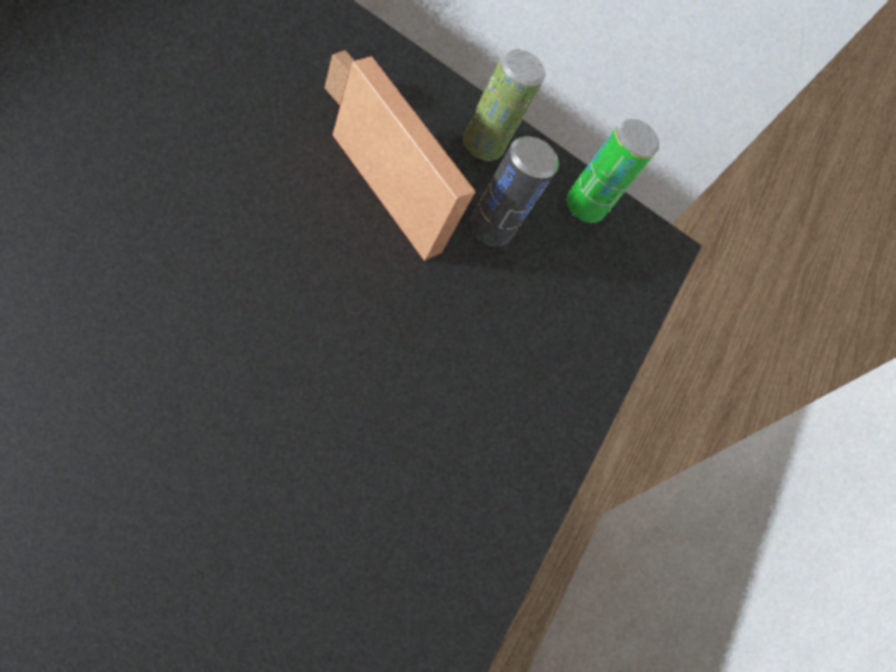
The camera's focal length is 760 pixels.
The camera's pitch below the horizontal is 57 deg.
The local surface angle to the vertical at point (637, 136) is 90 deg.
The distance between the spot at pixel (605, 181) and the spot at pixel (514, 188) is 14.4 centimetres.
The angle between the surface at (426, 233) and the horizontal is 90 deg.
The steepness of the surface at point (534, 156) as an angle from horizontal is 0 deg.
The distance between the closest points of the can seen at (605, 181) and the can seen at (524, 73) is 9.4 centimetres.
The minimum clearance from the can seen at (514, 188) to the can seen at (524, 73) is 7.2 centimetres.
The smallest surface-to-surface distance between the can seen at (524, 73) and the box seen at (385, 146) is 11.7 centimetres.
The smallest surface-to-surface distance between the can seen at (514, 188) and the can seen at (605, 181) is 8.9 centimetres.
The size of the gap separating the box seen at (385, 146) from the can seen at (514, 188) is 4.7 centimetres.
